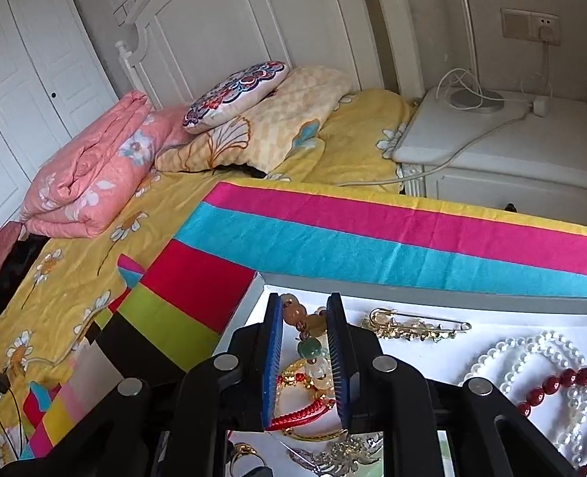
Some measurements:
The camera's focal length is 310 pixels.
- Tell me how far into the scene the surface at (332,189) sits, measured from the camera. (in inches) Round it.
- 13 in
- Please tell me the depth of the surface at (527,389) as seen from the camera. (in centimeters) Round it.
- 13 cm
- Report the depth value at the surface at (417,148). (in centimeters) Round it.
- 59 cm
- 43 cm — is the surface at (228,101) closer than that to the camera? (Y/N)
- N
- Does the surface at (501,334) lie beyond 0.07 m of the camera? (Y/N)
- Y
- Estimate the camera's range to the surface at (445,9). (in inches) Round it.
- 24 in
